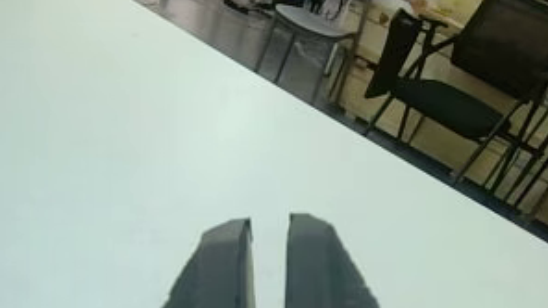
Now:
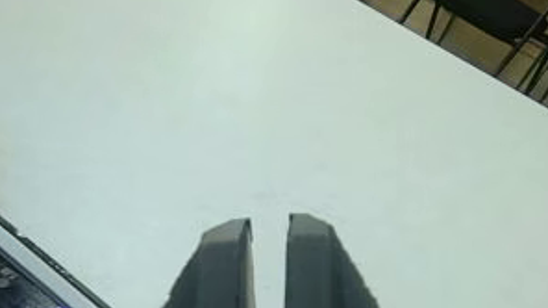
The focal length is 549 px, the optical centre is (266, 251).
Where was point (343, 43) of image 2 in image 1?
[303, 151]
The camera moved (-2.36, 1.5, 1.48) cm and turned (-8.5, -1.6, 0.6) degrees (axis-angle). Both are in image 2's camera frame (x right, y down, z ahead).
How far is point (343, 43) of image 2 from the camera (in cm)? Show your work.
Same point in image 1: (303, 151)
Lens distortion: small
Corrected for the turn = (303, 151) rotated by (8.5, 1.6, -0.6) degrees = (319, 63)
Shift in x = 319 - 343 = -24 px
Pixels from centre = 319 - 266 = 53 px
Depth = (focal length × move right - pixels from centre × move ahead) / shift = (549 × (-2.36) - 53 × 1.48) / (-24) = (-1295.64 - 78.44) / (-24) = -1374.08 / (-24) = 57.3 cm
